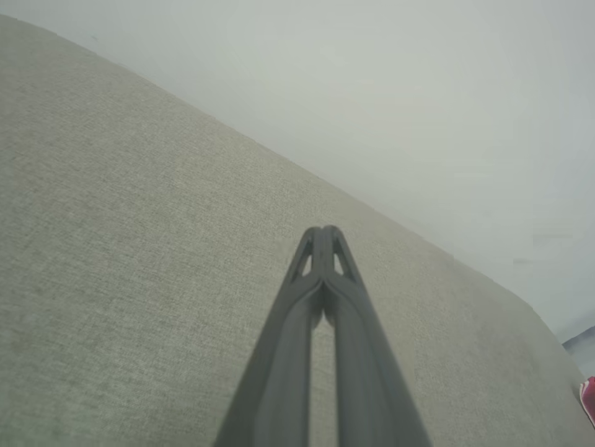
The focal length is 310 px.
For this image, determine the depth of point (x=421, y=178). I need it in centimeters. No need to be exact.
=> 66
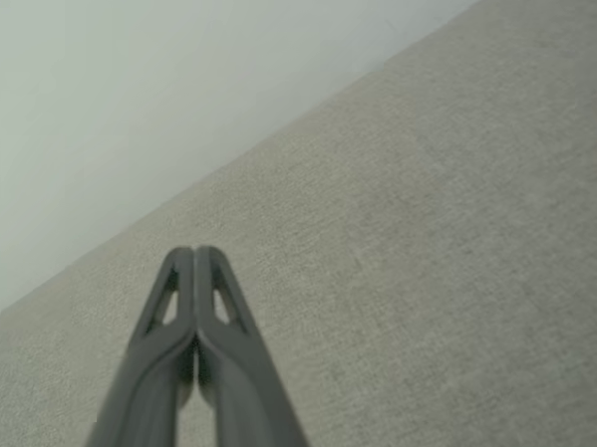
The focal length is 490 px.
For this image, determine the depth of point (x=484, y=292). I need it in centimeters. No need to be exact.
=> 22
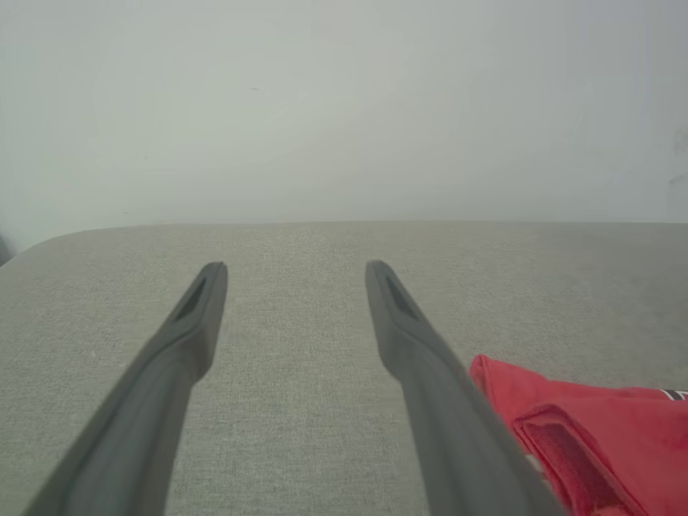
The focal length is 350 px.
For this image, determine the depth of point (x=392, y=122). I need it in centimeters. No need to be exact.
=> 62
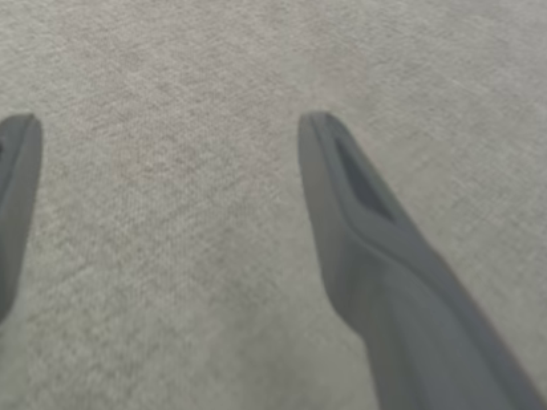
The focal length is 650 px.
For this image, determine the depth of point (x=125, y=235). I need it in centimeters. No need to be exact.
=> 14
